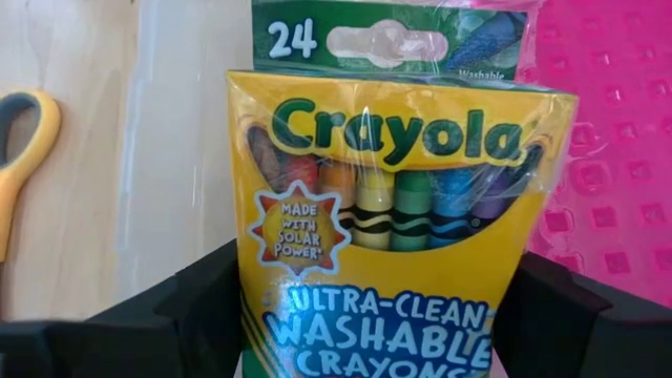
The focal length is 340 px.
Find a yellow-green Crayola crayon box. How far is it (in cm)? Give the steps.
Position in the image: (395, 169)
Edge pixels: (237, 224), (532, 224)
Span in the image = 532 - 237 = 295 px
True span ≈ 6.4 cm
Distance from the camera = focal length · true span / span in the image = 340 · 6.4 / 295 = 7.4 cm
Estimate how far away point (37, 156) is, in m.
0.174
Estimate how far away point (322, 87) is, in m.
0.067
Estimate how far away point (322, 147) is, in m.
0.069
